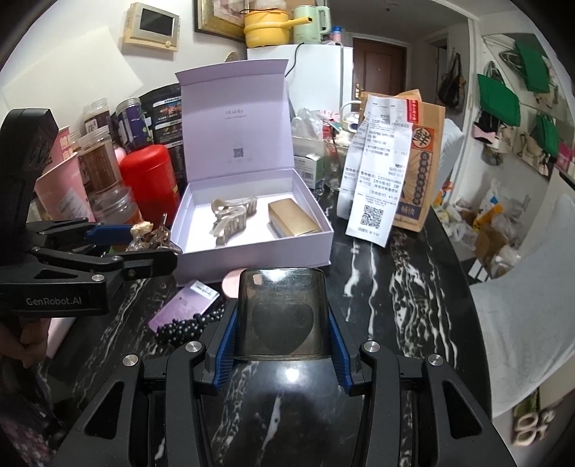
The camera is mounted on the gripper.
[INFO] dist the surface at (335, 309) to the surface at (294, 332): 2.3 centimeters
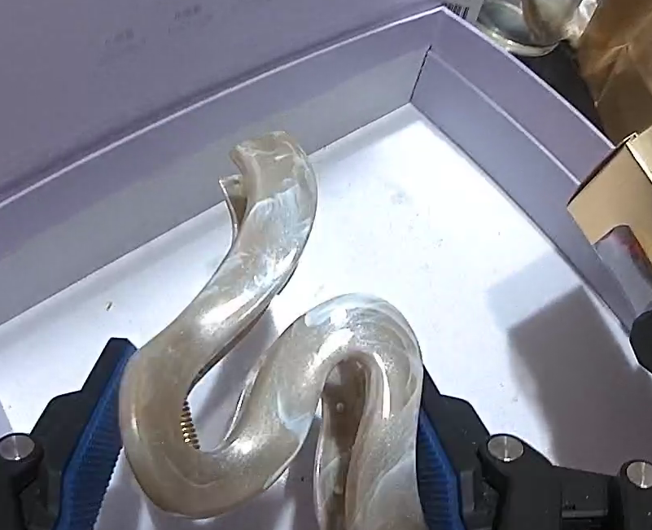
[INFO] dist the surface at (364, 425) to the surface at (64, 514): 5.5 centimeters
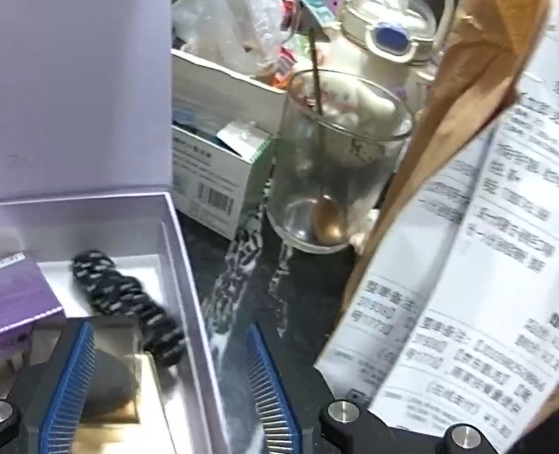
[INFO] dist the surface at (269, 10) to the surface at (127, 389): 29.1 centimeters
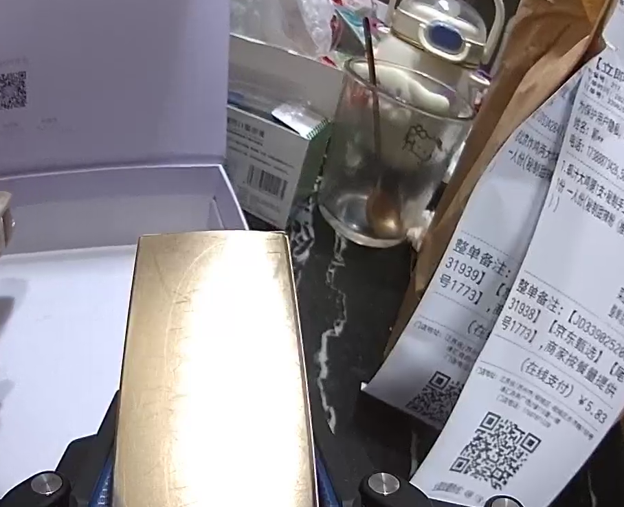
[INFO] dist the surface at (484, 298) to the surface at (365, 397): 8.4 centimeters
